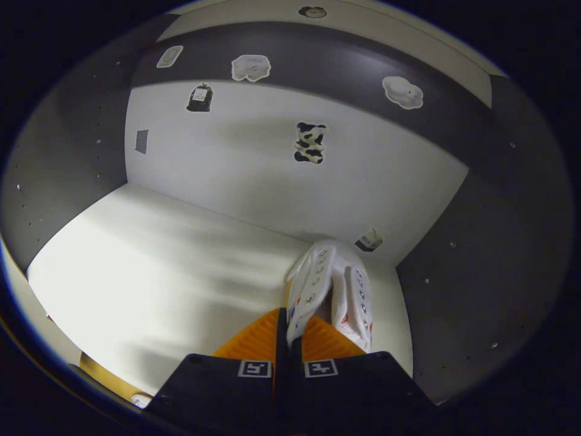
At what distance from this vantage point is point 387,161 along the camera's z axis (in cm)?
19.3

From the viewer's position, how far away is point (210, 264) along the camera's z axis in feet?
0.643

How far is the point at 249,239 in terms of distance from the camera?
24.7 cm

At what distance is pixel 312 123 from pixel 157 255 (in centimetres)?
23.8

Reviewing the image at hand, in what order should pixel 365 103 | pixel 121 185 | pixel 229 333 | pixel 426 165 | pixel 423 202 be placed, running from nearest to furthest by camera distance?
pixel 229 333
pixel 365 103
pixel 426 165
pixel 423 202
pixel 121 185

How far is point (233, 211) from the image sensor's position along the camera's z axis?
0.262m

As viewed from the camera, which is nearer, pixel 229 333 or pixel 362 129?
pixel 229 333

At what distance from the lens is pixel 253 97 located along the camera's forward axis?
0.569 feet

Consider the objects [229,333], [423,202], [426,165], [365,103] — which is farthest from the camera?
[423,202]

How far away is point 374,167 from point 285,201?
11.9 cm

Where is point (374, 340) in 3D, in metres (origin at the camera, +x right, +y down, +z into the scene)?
(0.094, 0.151, 0.159)

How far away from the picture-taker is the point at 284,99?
0.564 feet

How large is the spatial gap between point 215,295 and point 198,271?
36mm

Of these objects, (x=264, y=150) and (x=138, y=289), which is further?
(x=264, y=150)

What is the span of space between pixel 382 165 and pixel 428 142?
2.74 inches

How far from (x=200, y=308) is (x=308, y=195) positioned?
18.5cm

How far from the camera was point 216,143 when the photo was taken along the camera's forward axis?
0.210 meters

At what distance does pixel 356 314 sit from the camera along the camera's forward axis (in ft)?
0.402

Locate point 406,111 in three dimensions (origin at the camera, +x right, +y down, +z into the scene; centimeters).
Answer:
(12.7, -13.3, 15.4)

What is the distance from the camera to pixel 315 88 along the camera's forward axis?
16.0cm

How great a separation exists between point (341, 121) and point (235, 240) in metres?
0.203

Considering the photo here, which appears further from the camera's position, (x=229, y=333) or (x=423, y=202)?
(x=423, y=202)

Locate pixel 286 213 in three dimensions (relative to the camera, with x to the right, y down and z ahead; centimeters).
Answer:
(-0.5, -0.7, 25.2)
